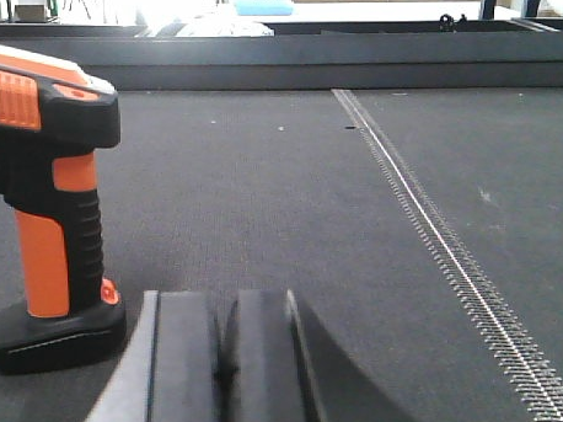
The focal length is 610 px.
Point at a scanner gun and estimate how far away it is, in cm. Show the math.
Pixel: (30, 199)
Opposite edges: (5, 46), (46, 369)
Size in the image = √((46 - 5)² + (369 - 46)²) = 326 px
True size ≈ 18.2 cm
Depth = focal length × true size / size in the image = 610 × 18.2 / 326 = 34.1 cm
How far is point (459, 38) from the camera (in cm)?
92.6
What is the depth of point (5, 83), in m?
0.287
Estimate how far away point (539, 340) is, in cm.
37.1
